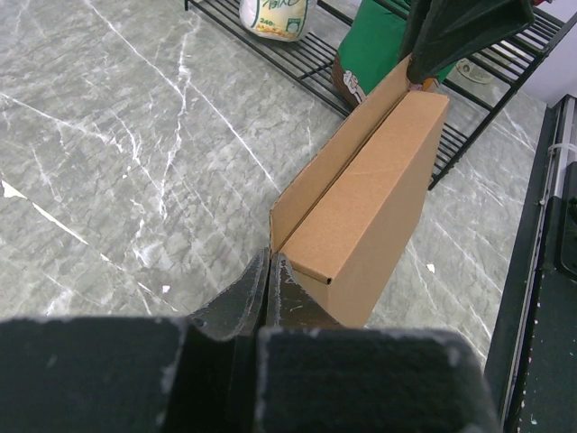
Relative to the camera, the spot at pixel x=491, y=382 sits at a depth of 29 cm.
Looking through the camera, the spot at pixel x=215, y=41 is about 48 cm away.
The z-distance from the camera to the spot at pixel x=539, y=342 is 32 cm.
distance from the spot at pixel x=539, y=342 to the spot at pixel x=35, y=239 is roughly 44 cm
